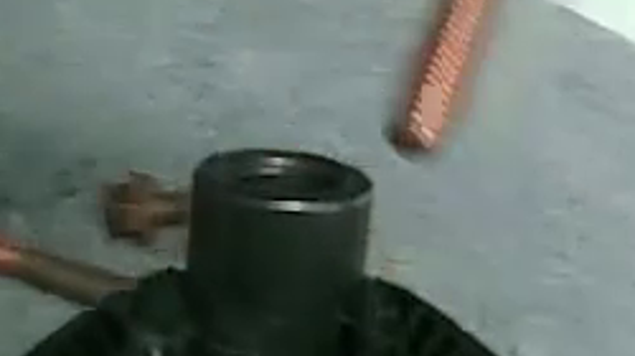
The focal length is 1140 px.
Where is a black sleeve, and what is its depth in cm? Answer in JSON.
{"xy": [280, 219], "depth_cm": 11.1}
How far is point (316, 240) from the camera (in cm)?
11.2
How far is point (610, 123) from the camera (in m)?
0.43
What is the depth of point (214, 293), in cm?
11.5
